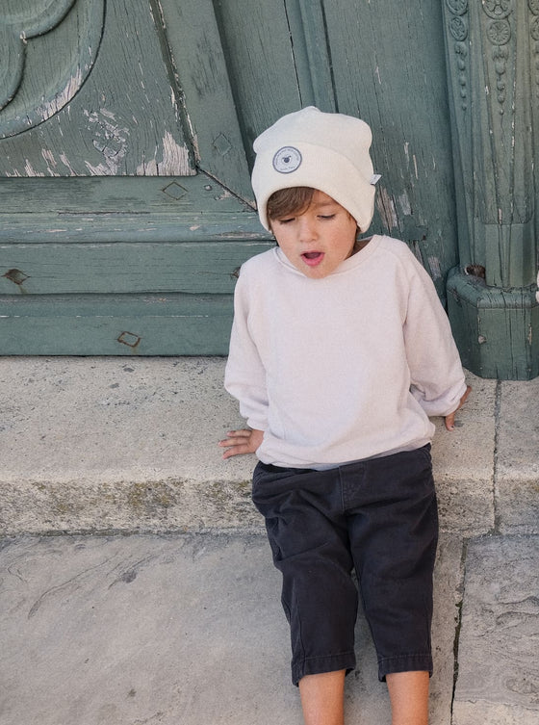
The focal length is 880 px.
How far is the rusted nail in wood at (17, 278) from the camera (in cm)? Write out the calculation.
Opposite edges: (7, 271), (24, 282)
Real span ≈ 6.1 cm
Span in the image = √((24 − 7)² + (282 − 271)²) = 20 px
Depth = focal length × real span / span in the image = 880 × 6.1 / 20 = 268.4 cm
